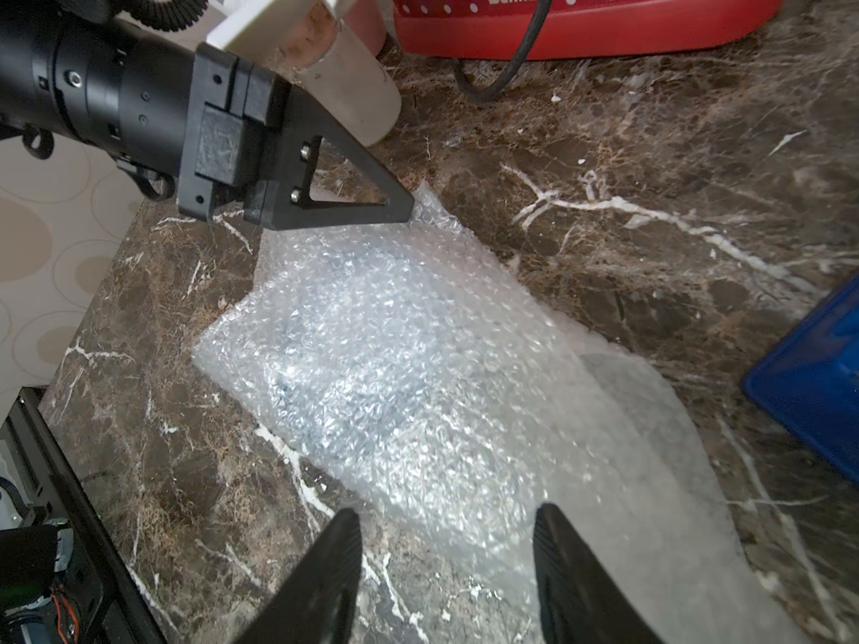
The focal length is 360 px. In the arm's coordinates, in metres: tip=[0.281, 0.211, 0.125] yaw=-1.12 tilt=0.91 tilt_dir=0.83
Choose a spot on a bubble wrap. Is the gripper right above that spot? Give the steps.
Bubble wrap: at (388, 350)
Going straight down, the gripper lands at: (507, 506)
Offset right in the picture: about -0.053 m
Offset up in the picture: about 0.062 m
Picture right, in the arm's axes = (cos(yaw), sin(yaw)) = (cos(-1.12), sin(-1.12)) = (0.436, -0.900)
Picture up, in the arm's axes = (-sin(yaw), cos(yaw)) = (0.900, 0.436)
Move = offset right * picture right + offset up * picture up = -0.053 * (0.436, -0.900) + 0.062 * (0.900, 0.436) = (0.033, 0.075) m
New position = tip + move = (0.281, 0.211) + (0.033, 0.075) = (0.314, 0.286) m
Distance to move = sqrt(0.033^2 + 0.075^2) = 0.082 m
Lined up (within 0.02 m)? 0.082 >= 0.02, so no
